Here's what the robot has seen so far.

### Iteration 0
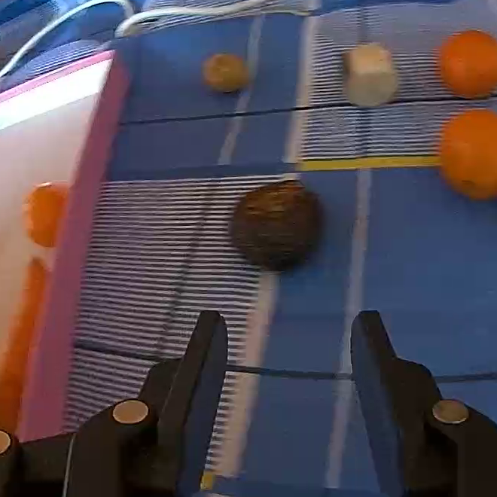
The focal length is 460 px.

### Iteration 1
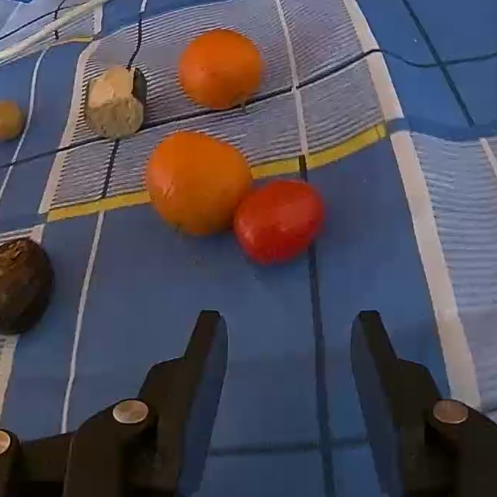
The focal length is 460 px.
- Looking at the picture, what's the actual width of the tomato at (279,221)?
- 3.0 centimetres.
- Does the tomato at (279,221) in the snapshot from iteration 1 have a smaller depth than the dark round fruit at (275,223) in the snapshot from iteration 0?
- Yes.
